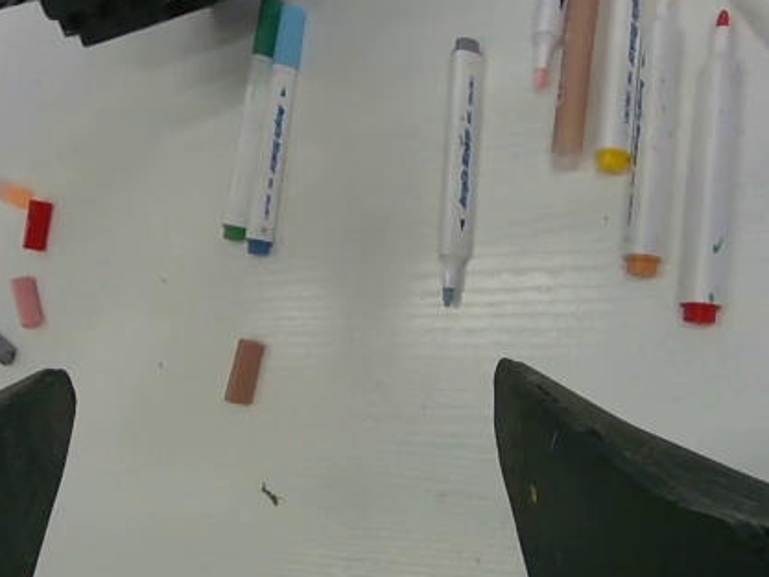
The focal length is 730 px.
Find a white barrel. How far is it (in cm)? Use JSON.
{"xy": [714, 133], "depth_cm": 25.2}
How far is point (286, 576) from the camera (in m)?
0.331
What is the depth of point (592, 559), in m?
0.098
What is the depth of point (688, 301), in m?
0.253
